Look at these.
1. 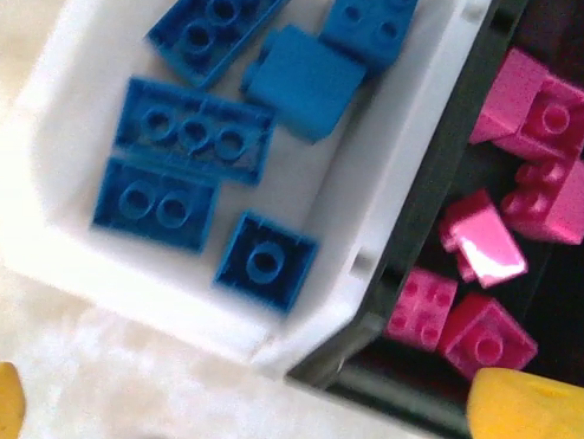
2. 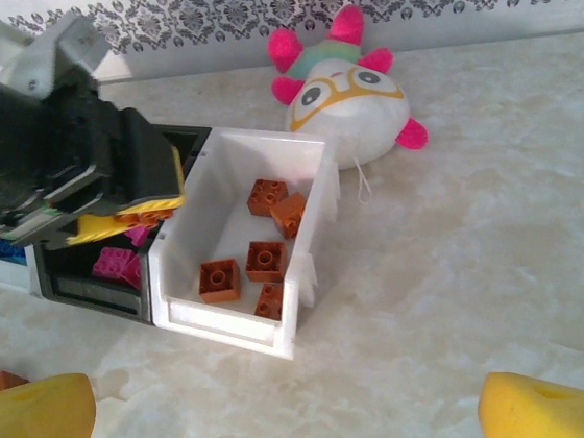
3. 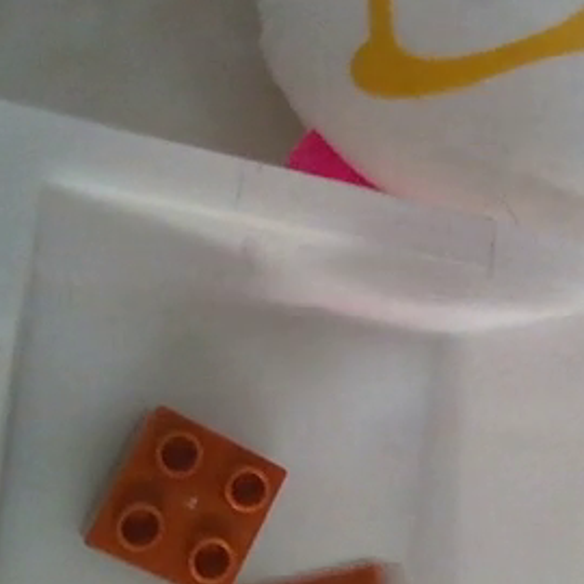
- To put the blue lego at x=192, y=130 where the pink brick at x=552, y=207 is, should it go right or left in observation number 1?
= right
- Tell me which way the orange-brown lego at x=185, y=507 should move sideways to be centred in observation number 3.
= right
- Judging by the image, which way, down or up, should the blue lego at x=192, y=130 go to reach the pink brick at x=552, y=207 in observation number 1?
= down
